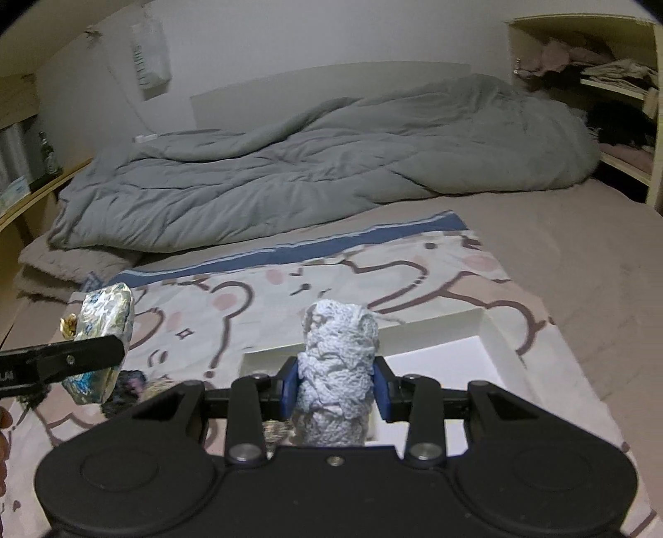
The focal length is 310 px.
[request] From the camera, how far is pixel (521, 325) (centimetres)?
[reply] 36.0 centimetres
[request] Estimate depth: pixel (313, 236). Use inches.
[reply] 27.6 inches
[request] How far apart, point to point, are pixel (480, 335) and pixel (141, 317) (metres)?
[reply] 0.605 metres
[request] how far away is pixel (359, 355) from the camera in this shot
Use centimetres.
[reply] 12.4 centimetres
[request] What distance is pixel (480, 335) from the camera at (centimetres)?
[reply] 38.1 centimetres
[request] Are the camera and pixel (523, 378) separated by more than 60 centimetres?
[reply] No
